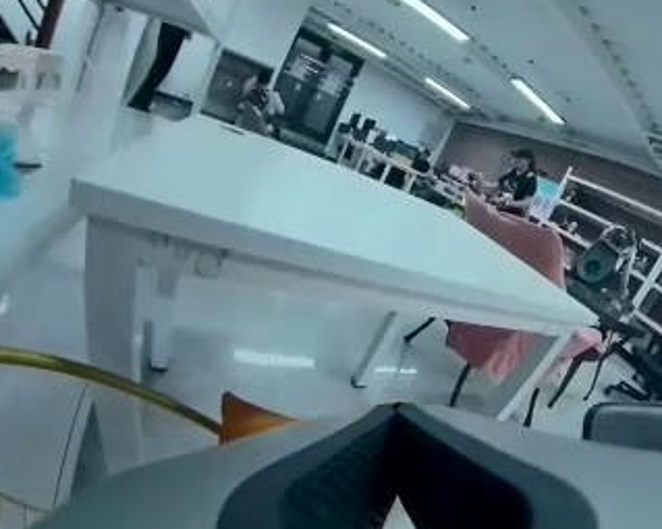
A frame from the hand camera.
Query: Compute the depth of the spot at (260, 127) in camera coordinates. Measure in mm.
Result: 1821mm
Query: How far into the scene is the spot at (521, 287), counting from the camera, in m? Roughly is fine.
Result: 0.44m
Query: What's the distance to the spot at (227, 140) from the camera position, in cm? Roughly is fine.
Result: 54cm
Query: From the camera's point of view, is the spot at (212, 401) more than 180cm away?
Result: no
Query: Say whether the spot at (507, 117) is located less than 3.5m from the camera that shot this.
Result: no
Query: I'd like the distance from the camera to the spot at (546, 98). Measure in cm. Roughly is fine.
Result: 373cm
